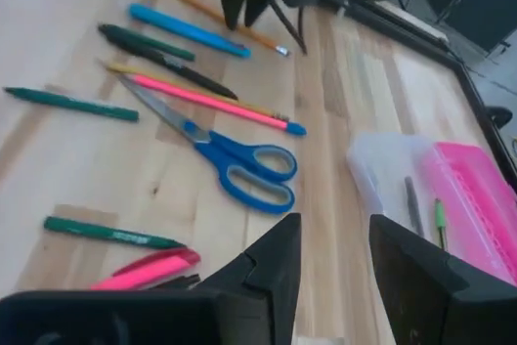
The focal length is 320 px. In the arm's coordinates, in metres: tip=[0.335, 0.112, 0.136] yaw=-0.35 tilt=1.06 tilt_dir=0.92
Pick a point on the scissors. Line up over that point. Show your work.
Scissors: at (233, 155)
Where the gripper would land: (217, 313)
Offset right in the picture ≈ -0.010 m, after correcting for the viewing angle (in raw pixels, the point is right of the landing spot)
Offset up in the picture ≈ 0.133 m
Picture right, in the arm's axes = (cos(yaw), sin(yaw)) = (cos(-0.35), sin(-0.35)) = (0.939, -0.343)
Picture up, in the arm's axes = (-sin(yaw), cos(yaw)) = (0.343, 0.939)
Move = offset right * picture right + offset up * picture up = -0.010 * (0.939, -0.343) + 0.133 * (0.343, 0.939) = (0.036, 0.128) m
Target = tip + move = (0.335, 0.112) + (0.036, 0.128) = (0.371, 0.240) m
Distance to move = sqrt(0.036^2 + 0.128^2) = 0.133 m
Already lined up (within 0.02 m)? 0.133 >= 0.02, so no
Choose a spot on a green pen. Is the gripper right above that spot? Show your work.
Green pen: at (57, 224)
Where the gripper would land: (217, 313)
Offset right in the picture ≈ -0.112 m
Offset up in the picture ≈ 0.041 m
Picture right, in the arm's axes = (cos(yaw), sin(yaw)) = (cos(-0.35), sin(-0.35)) = (0.939, -0.343)
Picture up, in the arm's axes = (-sin(yaw), cos(yaw)) = (0.343, 0.939)
Move = offset right * picture right + offset up * picture up = -0.112 * (0.939, -0.343) + 0.041 * (0.343, 0.939) = (-0.091, 0.077) m
Target = tip + move = (0.335, 0.112) + (-0.091, 0.077) = (0.244, 0.189) m
Distance to move = sqrt((-0.091)^2 + 0.077^2) = 0.119 m
Lined up (within 0.02 m)? 0.119 >= 0.02, so no
